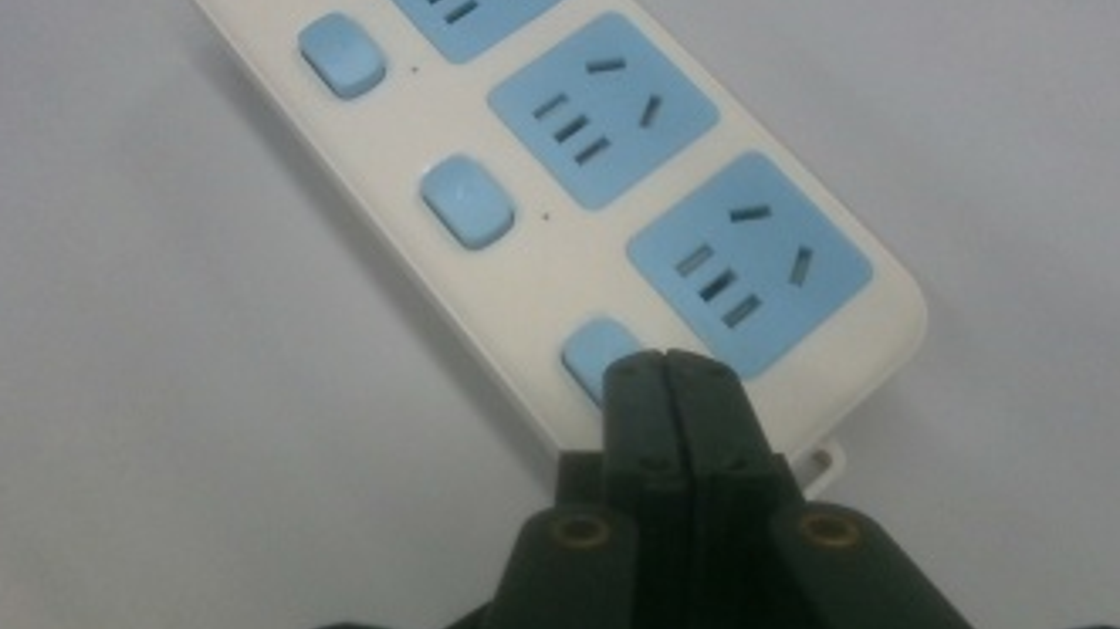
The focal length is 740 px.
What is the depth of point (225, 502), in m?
0.152
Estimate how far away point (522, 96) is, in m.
0.144
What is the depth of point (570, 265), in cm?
13.5
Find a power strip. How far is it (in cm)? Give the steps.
Pixel: (607, 221)
Opposite edges: (430, 291), (676, 45)
Size in the image = √((676 - 430)² + (291 - 45)²) = 348 px
Actual size ≈ 7.0 cm
Distance = focal length × actual size / size in the image = 740 × 7.0 / 348 = 14.9 cm
